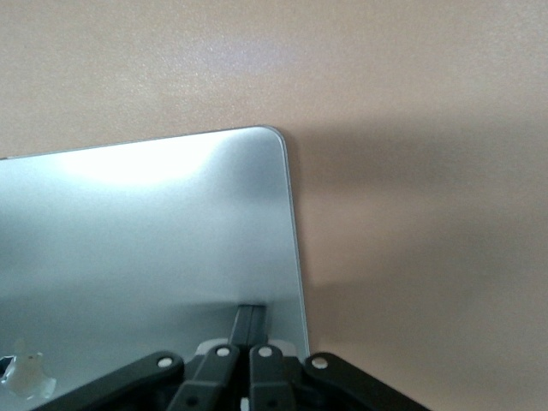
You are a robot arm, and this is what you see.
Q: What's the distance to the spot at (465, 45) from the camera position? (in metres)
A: Close to 0.136 metres.
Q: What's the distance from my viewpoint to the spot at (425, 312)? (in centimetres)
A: That's 16.6 centimetres.
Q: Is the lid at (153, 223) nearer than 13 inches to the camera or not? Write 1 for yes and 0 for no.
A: 1
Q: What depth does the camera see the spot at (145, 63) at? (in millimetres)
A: Around 143 millimetres.
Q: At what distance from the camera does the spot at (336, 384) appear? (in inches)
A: 3.9 inches or so.
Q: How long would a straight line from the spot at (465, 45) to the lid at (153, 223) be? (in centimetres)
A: About 15.4 centimetres apart.
